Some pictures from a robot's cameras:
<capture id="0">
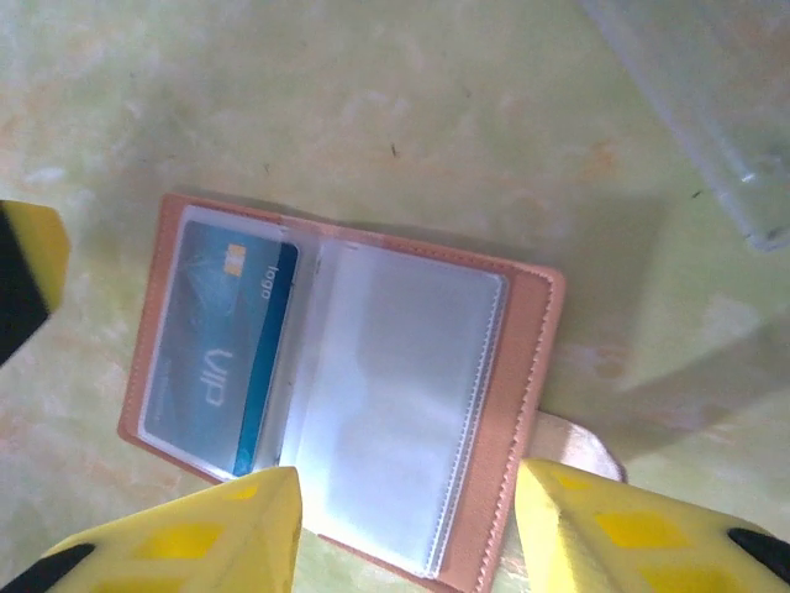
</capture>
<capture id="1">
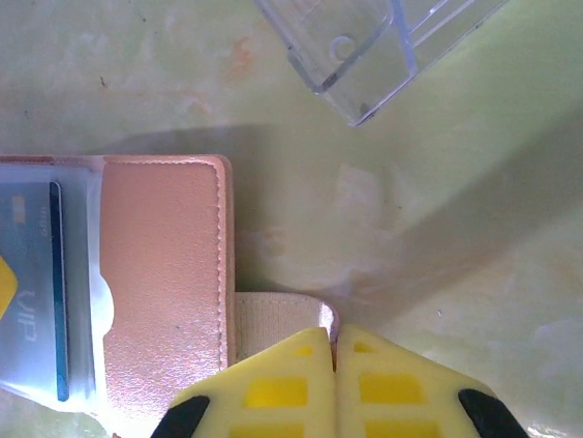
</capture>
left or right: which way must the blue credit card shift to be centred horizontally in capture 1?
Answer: right
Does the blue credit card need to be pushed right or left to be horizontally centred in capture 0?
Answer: right
